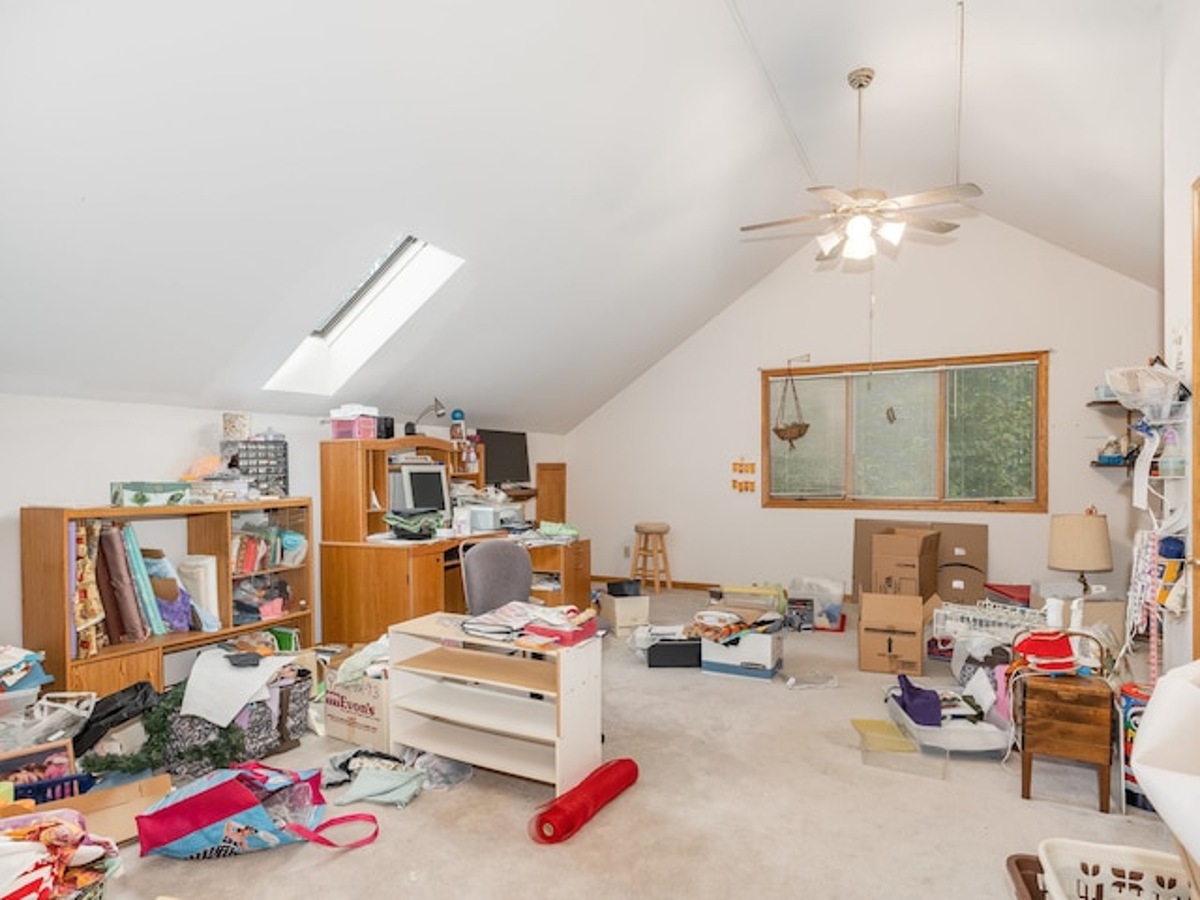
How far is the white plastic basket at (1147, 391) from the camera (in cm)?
261.9
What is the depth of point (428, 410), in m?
5.373
